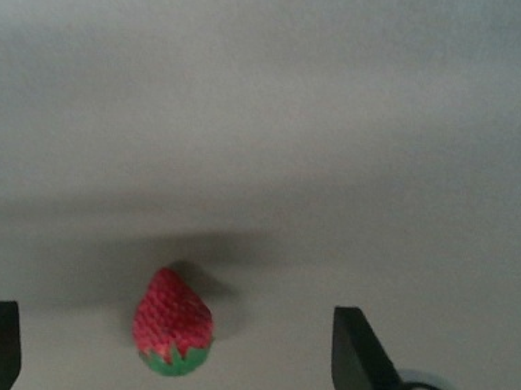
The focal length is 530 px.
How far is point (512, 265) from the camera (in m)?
0.22
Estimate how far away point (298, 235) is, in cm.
21.3
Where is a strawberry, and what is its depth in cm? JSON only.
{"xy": [171, 322], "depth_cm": 19.9}
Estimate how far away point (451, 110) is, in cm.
19.9
